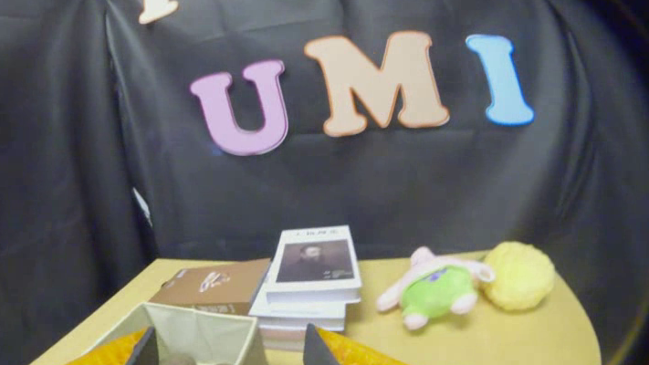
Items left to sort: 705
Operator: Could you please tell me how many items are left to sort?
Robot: There are 705 items left to sort.
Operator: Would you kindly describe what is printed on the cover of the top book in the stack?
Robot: The white cover has a dark picture of a person on it, with some text above.
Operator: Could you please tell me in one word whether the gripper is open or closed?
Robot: Open
Operator: i need the depth for the brown flat box @ (210, 287)
Roughly is fine. Reply in plain English.
Robot: From where the picture was taken, the brown flat box @ (210, 287) is about 576 mm away.
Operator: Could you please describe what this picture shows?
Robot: A gripper is in front of a light-coloured table holding a stack of books, a brown box, a fabric-like bin, a pink and green plush toy and a fluffy yellow ball, with colourful letters on a black curtain behind.
